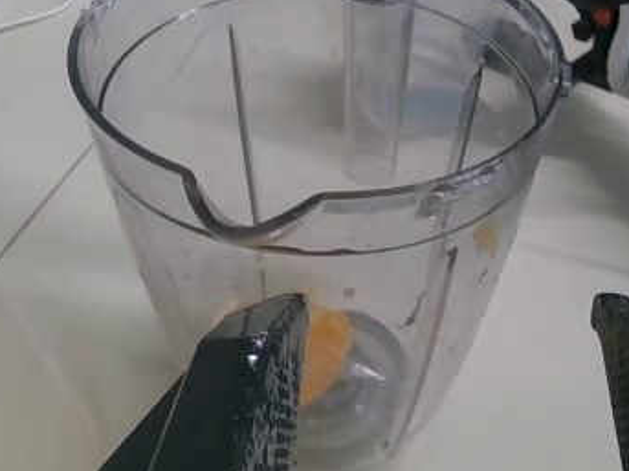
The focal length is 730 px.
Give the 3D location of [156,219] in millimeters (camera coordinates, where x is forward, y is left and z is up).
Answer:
(170, 36, 4)

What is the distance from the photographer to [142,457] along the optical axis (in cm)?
6.7

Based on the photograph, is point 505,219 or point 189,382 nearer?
point 189,382

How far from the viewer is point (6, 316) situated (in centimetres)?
23.2

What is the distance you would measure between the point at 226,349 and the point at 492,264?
13.8cm

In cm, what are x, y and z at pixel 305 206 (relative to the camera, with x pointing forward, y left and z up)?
(14.8, 0.2, 0.6)

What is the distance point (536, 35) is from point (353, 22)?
7.1cm

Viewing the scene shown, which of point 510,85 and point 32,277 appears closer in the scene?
point 510,85

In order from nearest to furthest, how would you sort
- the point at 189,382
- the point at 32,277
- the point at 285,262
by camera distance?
the point at 189,382 < the point at 285,262 < the point at 32,277

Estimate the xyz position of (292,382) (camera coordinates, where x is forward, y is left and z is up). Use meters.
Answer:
(0.091, 0.003, -0.018)

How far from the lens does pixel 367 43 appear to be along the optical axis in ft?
0.819

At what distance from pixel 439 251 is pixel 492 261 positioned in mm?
35

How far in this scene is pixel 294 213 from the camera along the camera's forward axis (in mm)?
148

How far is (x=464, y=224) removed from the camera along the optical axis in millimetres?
167

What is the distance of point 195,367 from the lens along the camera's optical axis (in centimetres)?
7.6

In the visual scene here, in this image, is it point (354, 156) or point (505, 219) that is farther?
point (354, 156)

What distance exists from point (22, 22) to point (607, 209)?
41.2 centimetres

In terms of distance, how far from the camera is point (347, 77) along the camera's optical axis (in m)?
0.259

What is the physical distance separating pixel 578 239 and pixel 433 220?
25.9 cm

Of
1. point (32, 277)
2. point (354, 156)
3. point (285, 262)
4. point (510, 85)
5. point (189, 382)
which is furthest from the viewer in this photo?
point (32, 277)

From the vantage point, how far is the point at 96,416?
31.1 cm

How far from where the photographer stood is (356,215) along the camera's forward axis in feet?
0.492
